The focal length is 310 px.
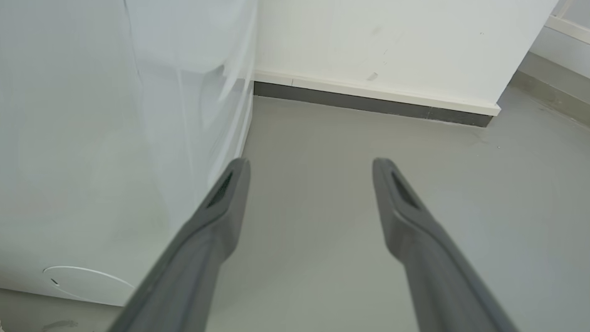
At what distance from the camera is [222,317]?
0.454m

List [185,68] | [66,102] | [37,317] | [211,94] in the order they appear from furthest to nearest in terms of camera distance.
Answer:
[37,317]
[211,94]
[185,68]
[66,102]

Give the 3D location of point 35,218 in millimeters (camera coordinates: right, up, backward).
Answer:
(-231, -47, -278)

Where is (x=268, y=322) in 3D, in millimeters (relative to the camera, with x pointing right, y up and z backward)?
(-38, -226, -457)

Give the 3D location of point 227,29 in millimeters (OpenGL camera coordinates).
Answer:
(-86, 173, -383)

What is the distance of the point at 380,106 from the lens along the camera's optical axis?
2.842ft

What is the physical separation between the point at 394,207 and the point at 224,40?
35.3 cm

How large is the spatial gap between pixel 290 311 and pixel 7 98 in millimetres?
421

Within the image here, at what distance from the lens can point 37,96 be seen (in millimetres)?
182

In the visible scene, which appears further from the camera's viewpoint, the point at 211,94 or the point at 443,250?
the point at 211,94

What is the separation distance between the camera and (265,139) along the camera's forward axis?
75.0 centimetres

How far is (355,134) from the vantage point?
0.797m

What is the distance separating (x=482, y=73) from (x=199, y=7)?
798 mm

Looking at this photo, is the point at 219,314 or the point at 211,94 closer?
the point at 211,94

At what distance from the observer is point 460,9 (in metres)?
0.688

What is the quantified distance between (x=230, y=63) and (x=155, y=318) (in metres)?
0.419

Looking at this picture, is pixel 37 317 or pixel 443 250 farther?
pixel 37 317

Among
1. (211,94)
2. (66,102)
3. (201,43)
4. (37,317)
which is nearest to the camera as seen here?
(66,102)

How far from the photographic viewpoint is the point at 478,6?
2.235 ft

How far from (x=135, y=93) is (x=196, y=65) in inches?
4.24

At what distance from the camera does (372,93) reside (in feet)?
2.741

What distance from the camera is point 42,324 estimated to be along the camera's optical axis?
41.7cm

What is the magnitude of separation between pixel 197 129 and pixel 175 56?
0.320 feet
